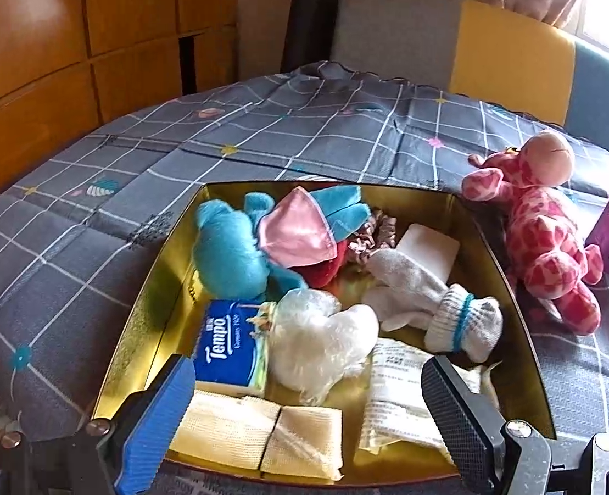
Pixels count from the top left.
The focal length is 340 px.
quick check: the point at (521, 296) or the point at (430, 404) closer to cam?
The point at (430, 404) is nearer.

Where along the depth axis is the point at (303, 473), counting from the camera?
Somewhere near 158mm.

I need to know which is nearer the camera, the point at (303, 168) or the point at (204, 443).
The point at (204, 443) is nearer the lens.

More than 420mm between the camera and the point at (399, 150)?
Yes.

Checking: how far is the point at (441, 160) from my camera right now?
513mm.

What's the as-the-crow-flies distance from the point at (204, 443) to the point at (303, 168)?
The distance is about 375mm.

